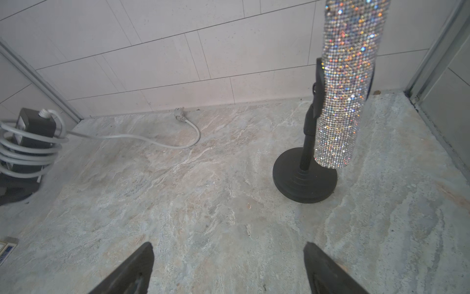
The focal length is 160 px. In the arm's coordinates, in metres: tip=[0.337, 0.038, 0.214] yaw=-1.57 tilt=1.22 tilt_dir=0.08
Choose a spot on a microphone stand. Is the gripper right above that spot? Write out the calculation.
Microphone stand: pixel (304, 177)
Going straight down, the gripper lands at: (260, 290)
Gap right in the image ~ 0.101 m
Gap up in the image ~ 0.149 m
Image right, in the arm's axes = (cos(yaw), sin(yaw)) = (cos(-1.57), sin(-1.57)) = (0.001, -1.000)
Image up, in the arm's axes = (-sin(yaw), cos(yaw)) = (1.000, 0.001)
Move = gap right * image right + gap up * image up = 0.101 * (0.001, -1.000) + 0.149 * (1.000, 0.001) = (0.149, -0.101) m
New position = tip + move = (0.337, 0.038) + (0.149, -0.101) = (0.486, -0.063) m
Distance to move = sqrt(0.149**2 + (-0.101)**2) = 0.180 m
Lined up (within 0.02 m)? 0.180 >= 0.02, so no
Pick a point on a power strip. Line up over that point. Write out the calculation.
Power strip: pixel (35, 128)
Going straight down, the gripper lands at: (260, 290)
Gap right in the image ~ -0.291 m
Gap up in the image ~ 0.163 m
Image right, in the arm's axes = (cos(yaw), sin(yaw)) = (cos(-1.57), sin(-1.57)) = (0.001, -1.000)
Image up, in the arm's axes = (-sin(yaw), cos(yaw)) = (1.000, 0.001)
Move = gap right * image right + gap up * image up = -0.291 * (0.001, -1.000) + 0.163 * (1.000, 0.001) = (0.163, 0.291) m
New position = tip + move = (0.337, 0.038) + (0.163, 0.291) = (0.500, 0.329) m
Distance to move = sqrt(0.163**2 + 0.291**2) = 0.334 m
Lined up to begin with (within 0.02 m)? 0.334 >= 0.02, so no
